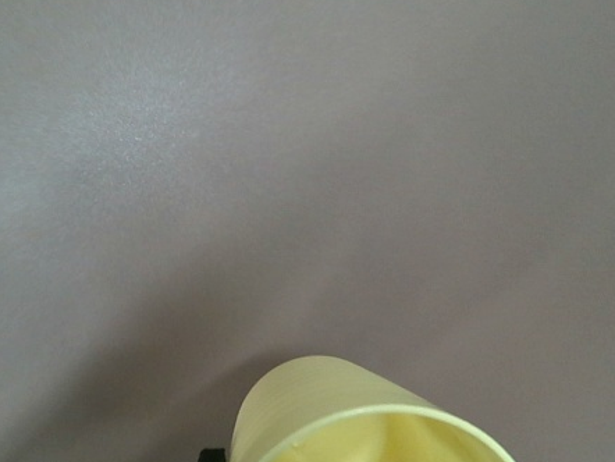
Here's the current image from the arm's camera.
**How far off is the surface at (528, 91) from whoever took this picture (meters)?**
about 0.26 meters

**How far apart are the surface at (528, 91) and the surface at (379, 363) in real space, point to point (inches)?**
about 6 inches

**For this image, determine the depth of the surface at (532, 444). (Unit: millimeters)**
about 269 millimeters

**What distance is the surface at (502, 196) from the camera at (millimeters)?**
about 257 millimeters

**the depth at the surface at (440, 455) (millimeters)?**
about 175 millimeters

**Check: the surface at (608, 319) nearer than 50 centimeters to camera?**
yes

